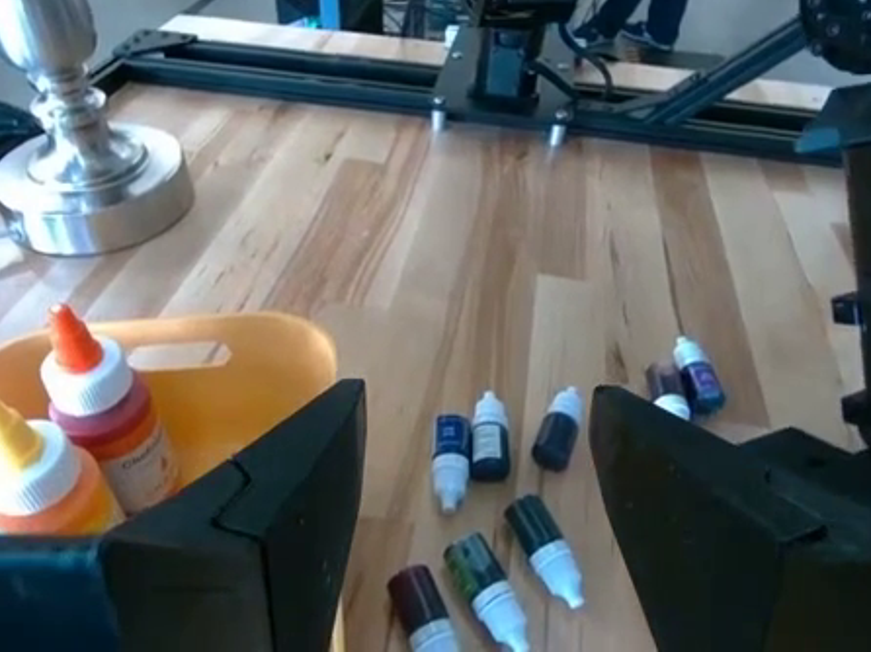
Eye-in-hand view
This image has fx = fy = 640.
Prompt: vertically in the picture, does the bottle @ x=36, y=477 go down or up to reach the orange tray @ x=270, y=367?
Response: up

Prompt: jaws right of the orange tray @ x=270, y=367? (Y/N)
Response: Y

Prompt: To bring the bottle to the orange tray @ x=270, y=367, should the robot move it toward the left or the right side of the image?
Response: right

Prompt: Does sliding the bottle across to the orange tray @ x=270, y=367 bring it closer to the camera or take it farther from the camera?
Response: farther

